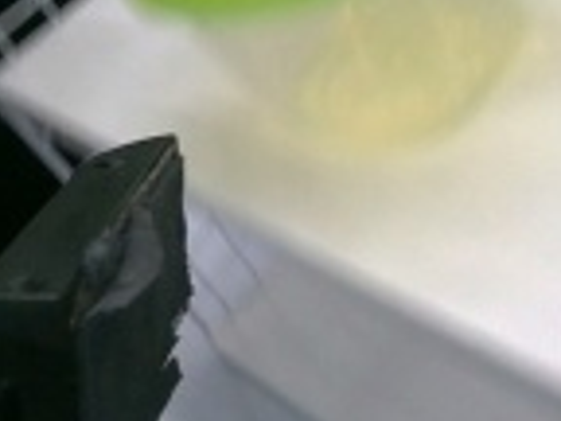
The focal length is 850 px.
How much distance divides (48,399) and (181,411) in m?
0.42

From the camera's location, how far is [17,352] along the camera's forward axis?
0.243 feet

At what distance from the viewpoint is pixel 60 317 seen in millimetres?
73

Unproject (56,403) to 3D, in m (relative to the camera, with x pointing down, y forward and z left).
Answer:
(0.016, 0.076, 0.019)

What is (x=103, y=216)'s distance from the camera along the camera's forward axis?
8.6 cm

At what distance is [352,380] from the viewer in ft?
1.37

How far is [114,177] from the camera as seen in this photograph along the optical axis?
3.76 inches

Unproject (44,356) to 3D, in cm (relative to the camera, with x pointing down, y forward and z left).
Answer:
(1.2, 7.4, 1.9)

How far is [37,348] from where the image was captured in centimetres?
7.4

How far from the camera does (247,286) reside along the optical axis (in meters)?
0.52

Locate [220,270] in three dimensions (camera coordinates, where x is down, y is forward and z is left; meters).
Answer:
(0.037, 0.537, 0.036)

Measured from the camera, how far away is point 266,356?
1.498 ft

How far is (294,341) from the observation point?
453mm
